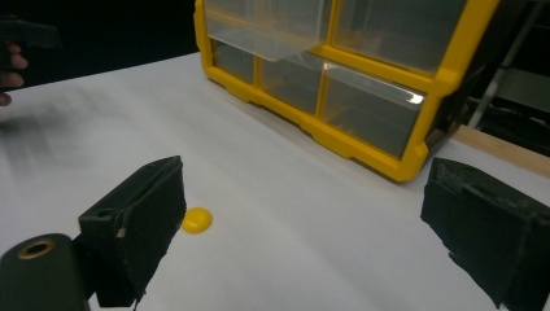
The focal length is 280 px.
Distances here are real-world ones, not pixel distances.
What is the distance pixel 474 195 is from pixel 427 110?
21.3 cm

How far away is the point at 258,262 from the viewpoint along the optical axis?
23.2 centimetres

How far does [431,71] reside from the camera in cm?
24.5

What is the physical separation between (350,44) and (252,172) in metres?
0.173

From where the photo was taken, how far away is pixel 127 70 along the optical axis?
0.532 m

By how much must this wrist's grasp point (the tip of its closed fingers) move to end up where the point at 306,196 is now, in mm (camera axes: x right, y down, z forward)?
(25, 34, 181)

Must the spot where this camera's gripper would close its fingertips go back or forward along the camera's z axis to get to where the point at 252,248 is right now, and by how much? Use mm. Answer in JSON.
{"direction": "forward", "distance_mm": 129}

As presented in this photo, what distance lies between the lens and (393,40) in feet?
0.849

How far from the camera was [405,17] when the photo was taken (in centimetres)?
24.5

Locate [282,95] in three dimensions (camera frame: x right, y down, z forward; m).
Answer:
(0.012, -0.087, 0.400)

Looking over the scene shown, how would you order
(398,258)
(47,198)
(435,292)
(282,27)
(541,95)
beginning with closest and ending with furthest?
(435,292)
(398,258)
(47,198)
(282,27)
(541,95)

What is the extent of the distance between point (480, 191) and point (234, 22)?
39.1 cm

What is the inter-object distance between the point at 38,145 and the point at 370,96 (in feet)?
1.288

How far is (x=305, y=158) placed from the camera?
1.127ft

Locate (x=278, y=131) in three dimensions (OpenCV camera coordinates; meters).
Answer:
(0.006, -0.034, 0.388)

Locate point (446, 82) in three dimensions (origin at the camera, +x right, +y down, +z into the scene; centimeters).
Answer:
(14.3, -6.1, 23.1)

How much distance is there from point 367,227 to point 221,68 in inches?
14.15

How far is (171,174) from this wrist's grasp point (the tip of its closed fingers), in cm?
4.9

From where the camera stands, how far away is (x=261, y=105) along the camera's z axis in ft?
1.462

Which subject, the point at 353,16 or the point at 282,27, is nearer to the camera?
the point at 353,16

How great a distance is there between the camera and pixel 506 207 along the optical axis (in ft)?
0.197

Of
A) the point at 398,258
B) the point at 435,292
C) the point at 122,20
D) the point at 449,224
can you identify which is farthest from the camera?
the point at 122,20

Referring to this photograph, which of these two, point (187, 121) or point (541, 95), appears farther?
point (541, 95)

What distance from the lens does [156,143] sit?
1.165ft

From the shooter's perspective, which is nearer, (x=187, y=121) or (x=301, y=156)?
(x=301, y=156)

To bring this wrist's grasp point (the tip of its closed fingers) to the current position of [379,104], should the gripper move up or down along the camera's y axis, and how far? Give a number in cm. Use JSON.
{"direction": "up", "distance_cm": 6.2}

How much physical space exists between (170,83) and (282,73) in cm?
22.4
